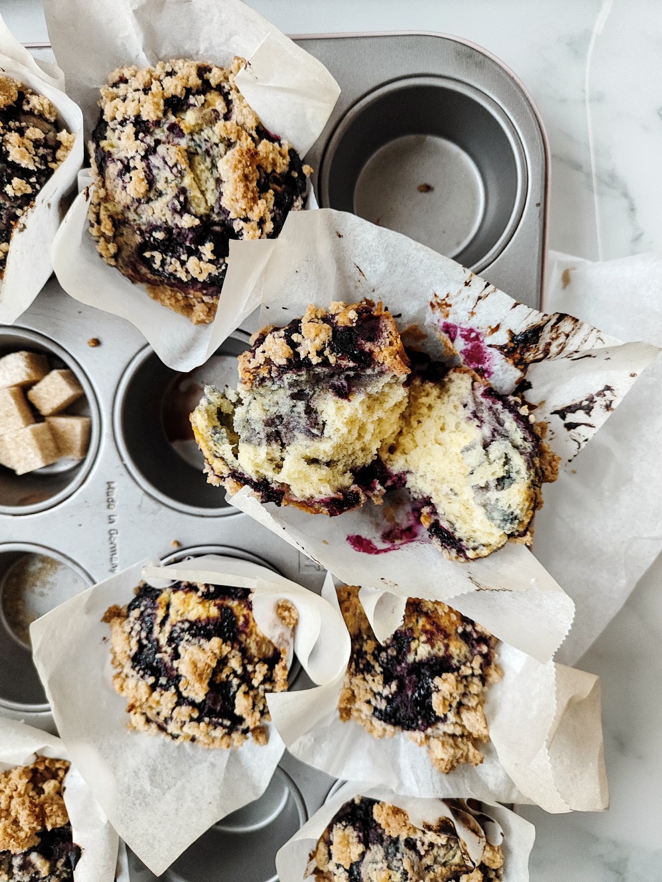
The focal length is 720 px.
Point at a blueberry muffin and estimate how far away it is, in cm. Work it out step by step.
Pixel: (185, 180)
Edge pixels: (182, 61), (195, 323)
Span in the image = sqrt((195 - 182)^2 + (323 - 61)^2) = 262 px
Physical span ≈ 8.1 cm
Distance = focal length * physical span / span in the image = 720 * 8.1 / 262 = 22.3 cm
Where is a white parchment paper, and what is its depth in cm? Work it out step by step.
Pixel: (508, 752)
Edge pixels: (276, 725), (601, 743)
Span in the image = sqrt((601 - 276)^2 + (743 - 725)^2) = 325 px
Physical span ≈ 10.8 cm
Distance = focal length * physical span / span in the image = 720 * 10.8 / 325 = 23.9 cm
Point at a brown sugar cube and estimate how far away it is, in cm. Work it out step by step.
Pixel: (55, 392)
Edge pixels: (33, 403), (77, 380)
Span in the image = sqrt((77 - 33)^2 + (403 - 380)^2) = 50 px
Physical span ≈ 1.8 cm
Distance = focal length * physical span / span in the image = 720 * 1.8 / 50 = 25.9 cm
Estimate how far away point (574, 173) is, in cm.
28.3
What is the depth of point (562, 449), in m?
0.231
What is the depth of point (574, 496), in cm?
25.3
